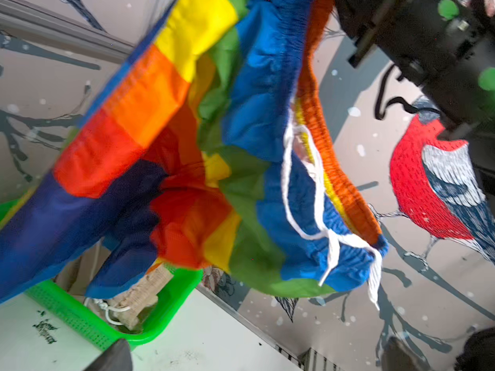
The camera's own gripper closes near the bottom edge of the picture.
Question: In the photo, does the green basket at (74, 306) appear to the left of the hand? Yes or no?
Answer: yes

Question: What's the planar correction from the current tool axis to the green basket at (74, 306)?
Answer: 0.278 meters to the left; 0.241 meters down

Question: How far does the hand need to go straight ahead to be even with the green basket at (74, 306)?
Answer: 0.242 meters

